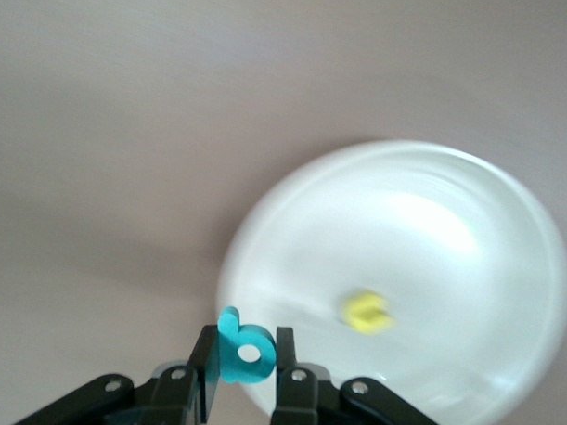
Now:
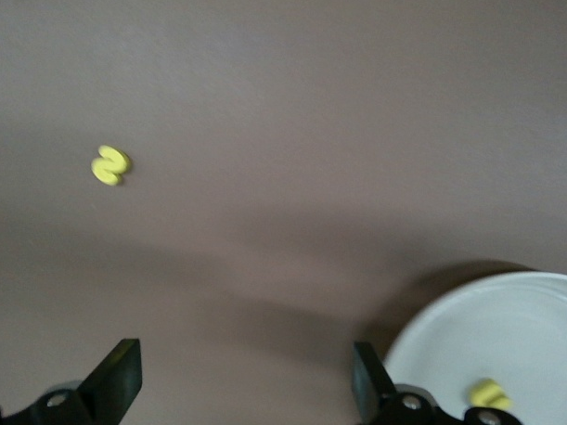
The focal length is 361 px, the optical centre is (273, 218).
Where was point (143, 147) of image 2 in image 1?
out of view
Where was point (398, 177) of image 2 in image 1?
[299, 13]
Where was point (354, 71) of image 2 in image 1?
out of view
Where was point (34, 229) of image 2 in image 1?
out of view
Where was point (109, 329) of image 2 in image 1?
out of view
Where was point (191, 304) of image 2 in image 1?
[18, 146]
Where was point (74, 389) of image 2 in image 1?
on the gripper
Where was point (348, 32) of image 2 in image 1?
out of view
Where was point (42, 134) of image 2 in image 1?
out of view
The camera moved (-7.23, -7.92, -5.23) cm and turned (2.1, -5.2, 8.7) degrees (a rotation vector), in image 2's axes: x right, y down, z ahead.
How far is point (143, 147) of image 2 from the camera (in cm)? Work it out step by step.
Same point in image 1: out of view, so can't triangulate
Depth by eye ≈ 25.6 cm
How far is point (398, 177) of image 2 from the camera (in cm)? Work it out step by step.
Same point in image 1: (299, 13)
Lens distortion: small
With the camera's turn undone = (299, 13) rotated by (-2.1, 5.2, -8.7) degrees = (301, 25)
Parallax in y = 25 - 177 = -152 px
Pixels from centre = 25 - 218 = -193 px
Depth = (focal length · move down - pixels from centre · move ahead) / parallax = (361 · (-7.92) - (-193) · (-5.23)) / (-152) = (-2859.12 - 1009.39) / (-152) = -3868.51 / (-152) = 25.5 cm
